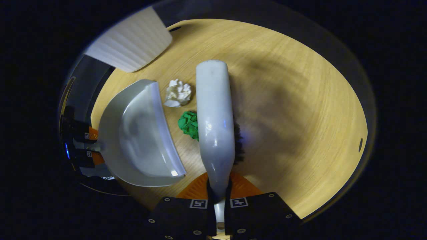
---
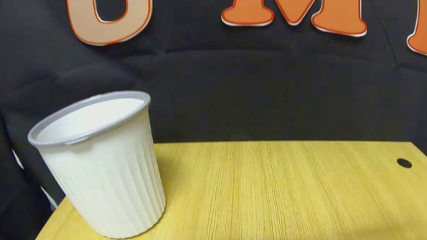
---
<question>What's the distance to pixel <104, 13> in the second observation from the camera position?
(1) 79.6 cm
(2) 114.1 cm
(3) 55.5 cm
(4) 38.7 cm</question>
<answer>(4) 38.7 cm</answer>
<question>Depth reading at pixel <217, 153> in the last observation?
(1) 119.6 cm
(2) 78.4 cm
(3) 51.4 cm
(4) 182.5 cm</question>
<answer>(3) 51.4 cm</answer>
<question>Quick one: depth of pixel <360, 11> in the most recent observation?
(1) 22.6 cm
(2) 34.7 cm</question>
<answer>(2) 34.7 cm</answer>
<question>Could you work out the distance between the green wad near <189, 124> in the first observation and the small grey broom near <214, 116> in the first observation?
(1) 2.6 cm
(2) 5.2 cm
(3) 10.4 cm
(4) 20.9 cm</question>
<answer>(2) 5.2 cm</answer>
